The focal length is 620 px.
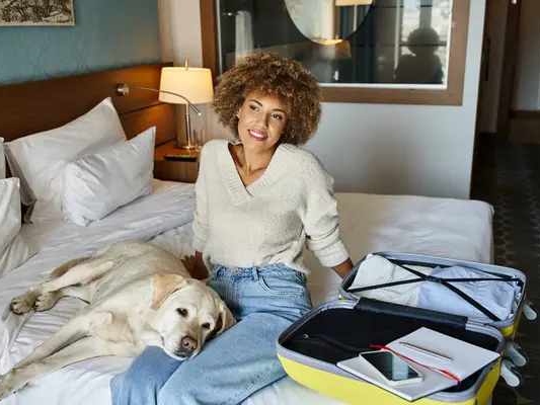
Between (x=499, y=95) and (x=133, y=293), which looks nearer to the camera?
(x=133, y=293)

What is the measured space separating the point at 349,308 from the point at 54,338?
787 millimetres

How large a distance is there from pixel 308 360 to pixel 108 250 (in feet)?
3.23

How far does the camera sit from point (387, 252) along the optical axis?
188cm

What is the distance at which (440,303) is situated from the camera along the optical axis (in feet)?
5.29

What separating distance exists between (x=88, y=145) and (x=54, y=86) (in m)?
0.33

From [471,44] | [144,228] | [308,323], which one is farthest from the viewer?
[471,44]

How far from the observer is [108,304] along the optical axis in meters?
1.71

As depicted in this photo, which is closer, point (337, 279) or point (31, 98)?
point (337, 279)

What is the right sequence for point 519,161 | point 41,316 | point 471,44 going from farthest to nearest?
1. point 519,161
2. point 471,44
3. point 41,316

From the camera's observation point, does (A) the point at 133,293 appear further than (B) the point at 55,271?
No

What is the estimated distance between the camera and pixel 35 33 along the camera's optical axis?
278 centimetres

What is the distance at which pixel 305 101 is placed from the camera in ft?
6.20

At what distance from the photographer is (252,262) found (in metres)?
1.78

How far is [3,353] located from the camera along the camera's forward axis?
1.69 m

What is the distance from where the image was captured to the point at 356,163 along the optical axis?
13.2 ft

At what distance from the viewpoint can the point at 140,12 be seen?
11.9ft

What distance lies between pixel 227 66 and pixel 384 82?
42.1 inches

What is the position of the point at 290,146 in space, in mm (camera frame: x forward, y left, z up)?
(1844, -60, 167)

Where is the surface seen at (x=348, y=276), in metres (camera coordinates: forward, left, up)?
(1.77, -0.22, -0.21)

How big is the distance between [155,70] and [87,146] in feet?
3.70

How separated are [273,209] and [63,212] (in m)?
1.18

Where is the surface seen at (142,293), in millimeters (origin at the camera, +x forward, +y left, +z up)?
(1700, 351, -249)
